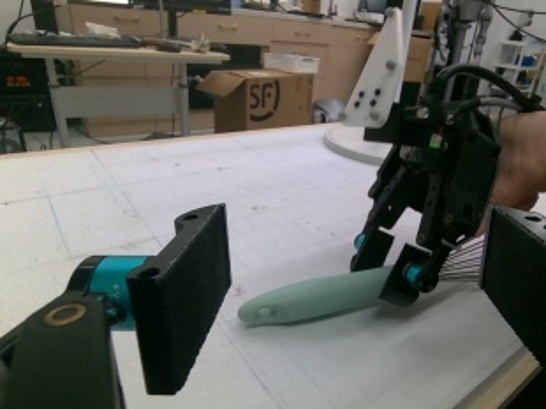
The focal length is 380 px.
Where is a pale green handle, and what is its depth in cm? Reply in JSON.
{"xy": [312, 298], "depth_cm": 24.7}
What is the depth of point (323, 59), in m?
3.041
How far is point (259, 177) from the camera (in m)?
0.473
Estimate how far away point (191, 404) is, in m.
0.192
